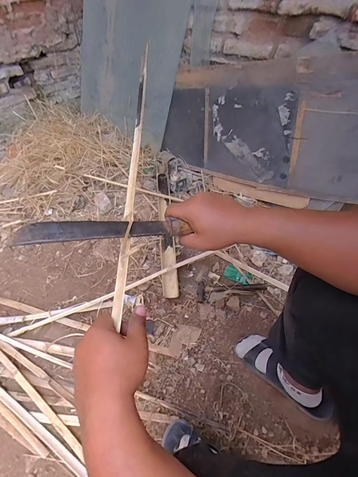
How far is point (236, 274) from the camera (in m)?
0.952
